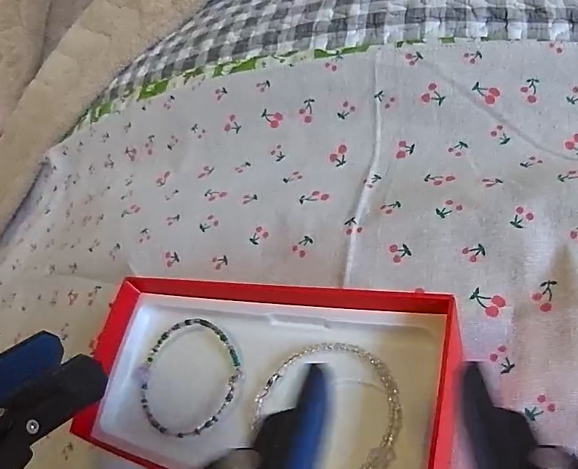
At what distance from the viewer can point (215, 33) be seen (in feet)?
1.35

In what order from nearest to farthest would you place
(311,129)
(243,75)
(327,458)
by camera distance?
(327,458) → (311,129) → (243,75)

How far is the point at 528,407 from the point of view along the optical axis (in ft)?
0.55

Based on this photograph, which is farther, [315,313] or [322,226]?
[322,226]

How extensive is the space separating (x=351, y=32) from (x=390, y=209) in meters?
0.16

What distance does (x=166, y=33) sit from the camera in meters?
0.48

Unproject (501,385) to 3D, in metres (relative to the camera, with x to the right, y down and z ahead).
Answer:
(0.096, 0.070, 0.181)

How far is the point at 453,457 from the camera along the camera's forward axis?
17.0cm

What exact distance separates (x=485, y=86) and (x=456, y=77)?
0.02 meters

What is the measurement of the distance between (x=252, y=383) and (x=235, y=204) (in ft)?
0.45

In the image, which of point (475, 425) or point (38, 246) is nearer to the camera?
point (475, 425)

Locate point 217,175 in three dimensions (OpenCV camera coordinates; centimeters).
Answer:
(-5.6, -4.5, 34.0)

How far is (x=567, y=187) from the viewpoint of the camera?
0.20 m

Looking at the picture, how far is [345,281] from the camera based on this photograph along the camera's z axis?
0.24 meters

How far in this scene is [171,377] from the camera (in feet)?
0.71

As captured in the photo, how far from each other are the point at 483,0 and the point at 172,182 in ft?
0.94

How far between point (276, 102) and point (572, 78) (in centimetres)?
21.1

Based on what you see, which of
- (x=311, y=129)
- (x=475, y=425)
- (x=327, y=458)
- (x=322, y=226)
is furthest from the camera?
(x=311, y=129)

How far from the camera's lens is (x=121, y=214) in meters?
0.35

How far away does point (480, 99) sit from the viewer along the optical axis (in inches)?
10.32

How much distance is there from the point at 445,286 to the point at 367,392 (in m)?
0.08

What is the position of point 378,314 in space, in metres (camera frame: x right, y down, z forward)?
(0.037, 0.033, 0.183)

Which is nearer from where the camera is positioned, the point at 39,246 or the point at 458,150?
the point at 458,150
